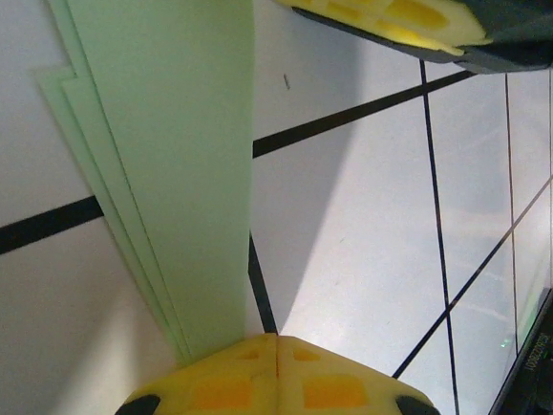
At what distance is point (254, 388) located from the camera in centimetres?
6.7

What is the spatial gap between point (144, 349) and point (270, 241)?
39 millimetres

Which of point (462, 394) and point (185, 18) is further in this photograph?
point (462, 394)

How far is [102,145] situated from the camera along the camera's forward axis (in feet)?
0.217

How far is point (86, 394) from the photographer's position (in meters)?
0.066

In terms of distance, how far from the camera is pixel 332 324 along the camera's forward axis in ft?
0.379

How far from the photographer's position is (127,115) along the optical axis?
0.068 metres

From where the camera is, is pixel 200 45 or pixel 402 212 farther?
pixel 402 212

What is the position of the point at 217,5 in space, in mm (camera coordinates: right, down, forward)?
(-12, -42, 80)

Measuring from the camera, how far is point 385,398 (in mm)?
63

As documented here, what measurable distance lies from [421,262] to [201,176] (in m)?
0.110

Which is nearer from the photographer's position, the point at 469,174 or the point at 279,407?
the point at 279,407

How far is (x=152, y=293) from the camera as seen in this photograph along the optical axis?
7.4 centimetres

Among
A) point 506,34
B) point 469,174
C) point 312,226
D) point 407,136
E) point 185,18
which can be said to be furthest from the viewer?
point 469,174

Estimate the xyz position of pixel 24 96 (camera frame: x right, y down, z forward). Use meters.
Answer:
(-0.039, -0.017, 0.058)

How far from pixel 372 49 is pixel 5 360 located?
122 millimetres

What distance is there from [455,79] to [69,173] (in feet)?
0.529

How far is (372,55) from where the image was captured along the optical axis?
0.122m

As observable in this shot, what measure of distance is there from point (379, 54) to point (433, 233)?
78mm

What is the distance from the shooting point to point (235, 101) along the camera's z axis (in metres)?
0.085

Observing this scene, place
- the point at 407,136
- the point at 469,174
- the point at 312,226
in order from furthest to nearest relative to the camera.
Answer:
the point at 469,174
the point at 407,136
the point at 312,226

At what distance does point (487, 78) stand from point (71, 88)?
0.650 ft

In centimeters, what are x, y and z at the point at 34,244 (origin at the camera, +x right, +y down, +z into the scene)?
(-3.9, 0.6, 6.0)
